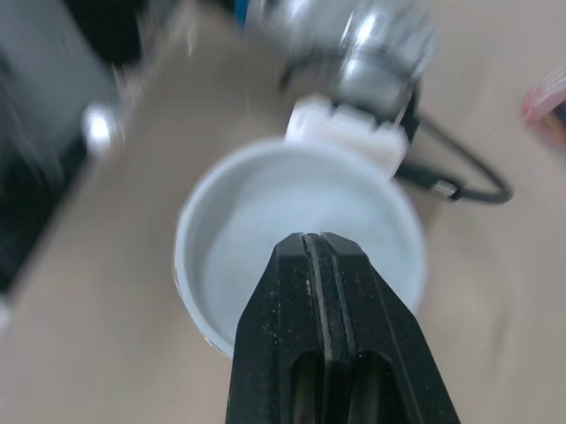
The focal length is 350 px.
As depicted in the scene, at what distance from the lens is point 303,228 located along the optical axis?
108mm

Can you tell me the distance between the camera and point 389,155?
17.8cm

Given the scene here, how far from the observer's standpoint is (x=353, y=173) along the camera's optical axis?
0.357ft

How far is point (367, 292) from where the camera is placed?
0.065 m

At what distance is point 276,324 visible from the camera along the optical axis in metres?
0.060

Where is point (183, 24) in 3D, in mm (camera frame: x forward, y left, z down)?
(290, 85, -160)

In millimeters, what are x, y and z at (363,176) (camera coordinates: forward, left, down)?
(108, -25, -12)

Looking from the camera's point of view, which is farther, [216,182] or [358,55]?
[358,55]

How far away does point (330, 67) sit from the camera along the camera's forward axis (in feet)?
0.657

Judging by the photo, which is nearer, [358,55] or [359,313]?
[359,313]

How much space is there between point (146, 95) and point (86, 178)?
8.0 cm

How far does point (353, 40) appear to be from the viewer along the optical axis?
0.631ft

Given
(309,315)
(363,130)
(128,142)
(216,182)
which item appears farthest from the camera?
(128,142)

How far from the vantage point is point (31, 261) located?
22.7cm

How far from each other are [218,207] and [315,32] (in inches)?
5.69

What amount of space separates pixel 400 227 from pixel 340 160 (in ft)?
0.089

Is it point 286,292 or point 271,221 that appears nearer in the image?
point 286,292

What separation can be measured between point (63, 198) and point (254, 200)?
0.632ft

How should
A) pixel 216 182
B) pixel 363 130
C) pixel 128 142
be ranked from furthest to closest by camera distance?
pixel 128 142
pixel 363 130
pixel 216 182

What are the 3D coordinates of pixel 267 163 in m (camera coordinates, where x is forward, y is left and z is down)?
(0.108, 0.005, -0.015)

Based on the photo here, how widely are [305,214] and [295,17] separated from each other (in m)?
0.147

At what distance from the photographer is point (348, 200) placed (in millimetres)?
111
